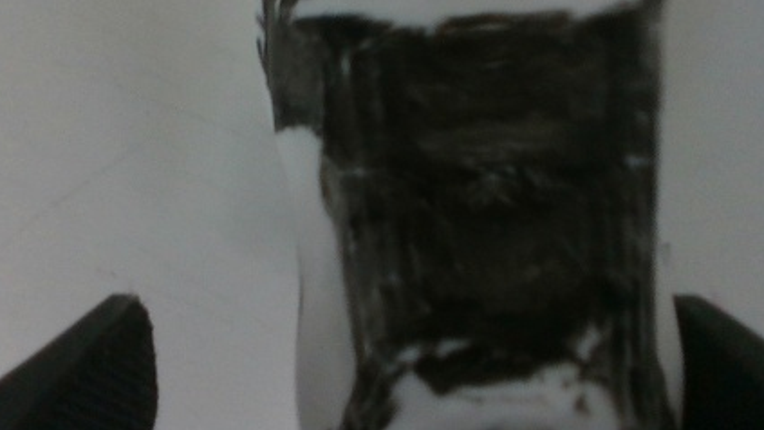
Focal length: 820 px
### distance left right from fingers to the shoe at (477, 156)?
Right 0.5 cm

### camera image wise should i go up or down to be aiming at the shoe at (477, 156)
Up

